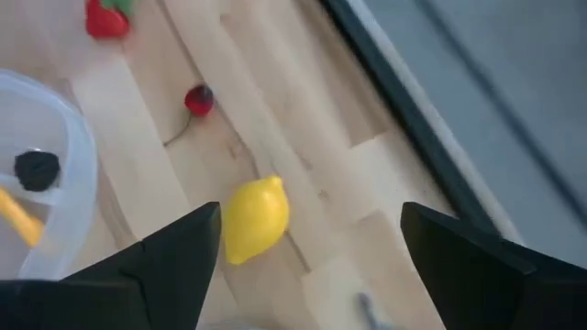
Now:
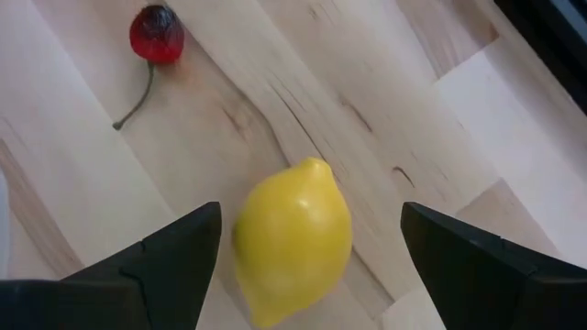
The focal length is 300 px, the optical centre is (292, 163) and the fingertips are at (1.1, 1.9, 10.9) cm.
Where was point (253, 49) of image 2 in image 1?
[250, 116]
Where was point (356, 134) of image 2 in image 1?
[301, 169]
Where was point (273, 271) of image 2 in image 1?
[244, 231]
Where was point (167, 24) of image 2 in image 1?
[206, 96]
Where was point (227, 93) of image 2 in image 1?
[232, 136]
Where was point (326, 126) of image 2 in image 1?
[284, 162]
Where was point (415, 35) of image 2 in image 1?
[341, 122]
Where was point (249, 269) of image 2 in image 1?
[231, 228]
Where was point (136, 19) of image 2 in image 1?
[191, 91]
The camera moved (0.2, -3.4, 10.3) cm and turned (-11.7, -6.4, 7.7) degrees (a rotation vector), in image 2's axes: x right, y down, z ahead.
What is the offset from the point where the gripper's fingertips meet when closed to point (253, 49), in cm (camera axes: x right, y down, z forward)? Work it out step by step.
In image 1: (250, 116)
Lens distortion: small
With the camera's turn undone = (250, 116) rotated by (11.7, 6.4, -7.7) degrees = (272, 55)
Parallax in x = 272 - 253 = 19 px
Pixels from centre = 272 - 292 = -20 px
Depth = (focal length * move right - pixels from centre * move ahead) / parallax = (300 * 0.2 - (-20) * 10.3) / 19 = (60 - (-206)) / 19 = 266 / 19 = 14.0 cm
Right of the camera = (x - centre x) * depth / focal length = (253 - 292) * 14.0 / 300 = -1.8 cm
Down from the camera = (y - centre y) * depth / focal length = (49 - 163) * 14.0 / 300 = -5.3 cm
From the fingertips = (right, down, depth) - fingertips = (-1.8, -5.3, 14.0) - (1.1, 1.9, 10.9) = (-2.9, -7.2, 3.1) cm
Between the fingers? no
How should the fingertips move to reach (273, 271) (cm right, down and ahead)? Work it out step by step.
In image 1: (244, 231)
Lens distortion: small
With the camera's turn undone = (244, 231) rotated by (11.7, 6.4, -7.7) degrees = (284, 172)
Parallax in y = 172 - 271 = -99 px
Pixels from centre = 172 - 163 = 9 px
Depth = (focal length * move down - pixels from centre * move ahead) / parallax = (300 * (-3.4) - 9 * 10.3) / (-99) = (-1020 - 92.7) / (-99) = -1112.7 / (-99) = 11.2 cm
Right of the camera = (x - centre x) * depth / focal length = (273 - 292) * 11.2 / 300 = -0.7 cm
Down from the camera = (y - centre y) * depth / focal length = (271 - 163) * 11.2 / 300 = 4.0 cm
From the fingertips = (right, down, depth) - fingertips = (-0.7, 4.0, 11.2) - (1.1, 1.9, 10.9) = (-1.8, 2.1, 0.3) cm
Between the fingers? no
